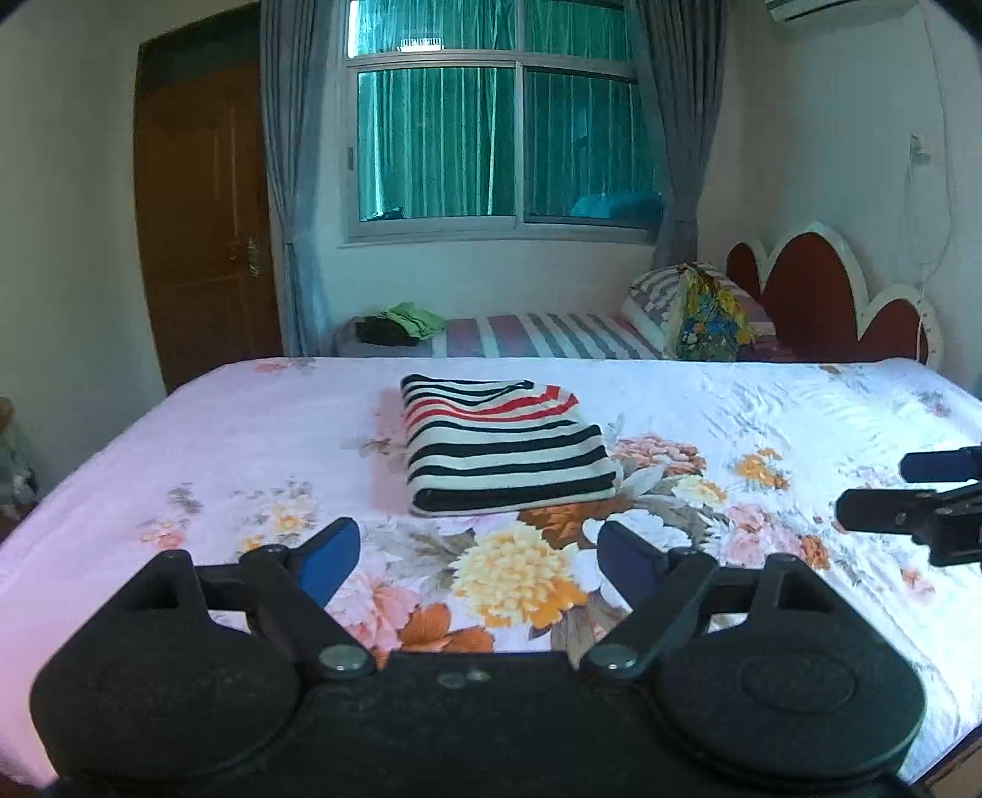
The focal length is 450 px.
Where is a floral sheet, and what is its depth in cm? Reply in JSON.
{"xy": [738, 458], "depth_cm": 53.4}
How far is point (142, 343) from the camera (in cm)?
196.9
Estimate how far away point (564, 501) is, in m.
0.436
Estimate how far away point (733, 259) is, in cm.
200.6
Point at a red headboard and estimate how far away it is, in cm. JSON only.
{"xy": [809, 286], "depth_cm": 145.6}
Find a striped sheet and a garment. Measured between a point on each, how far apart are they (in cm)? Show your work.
Striped sheet: pixel (489, 447), depth ~ 46.6 cm
Garment: pixel (414, 320), depth ~ 182.1 cm
Difference across the image ~ 51.3 cm
Depth difference = 182.1 - 46.6 = 135.5 cm
Straight-line distance = sqrt(difference across the image**2 + depth difference**2) = sqrt(51.3**2 + 135.5**2) = 144.9 cm
